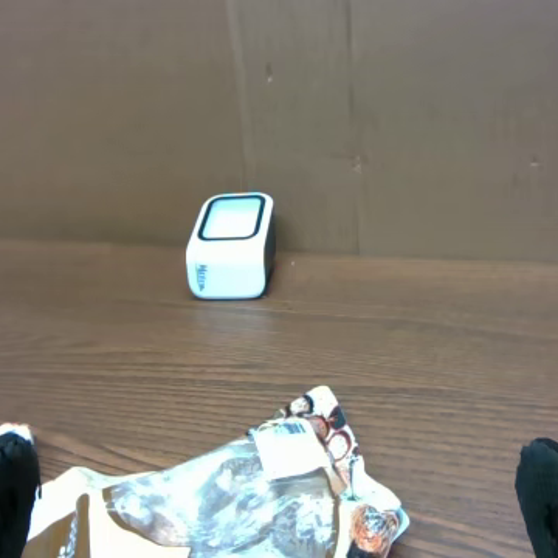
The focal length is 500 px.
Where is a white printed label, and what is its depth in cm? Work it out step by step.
Position in the image: (290, 448)
Edges: (261, 458), (317, 440)
Size in pixels = √((317 - 261)² + (458 - 440)²) = 59 px
Real size ≈ 3.7 cm
Depth = focal length · real size / size in pixels = 500 · 3.7 / 59 = 31.4 cm
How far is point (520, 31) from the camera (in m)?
0.485
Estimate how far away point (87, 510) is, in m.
0.275
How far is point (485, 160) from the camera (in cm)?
54.7
